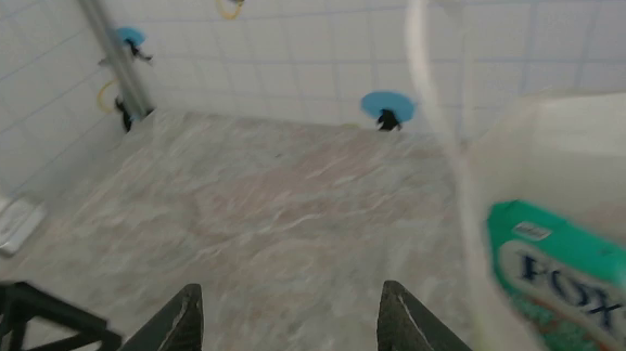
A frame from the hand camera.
To bring the tool in line with the blurred green packet at (561, 290), nudge it right.
Ignoring sideways offset, the blurred green packet at (561, 290) is ahead of the fingertips along the gripper's pointing direction by ten centimetres.
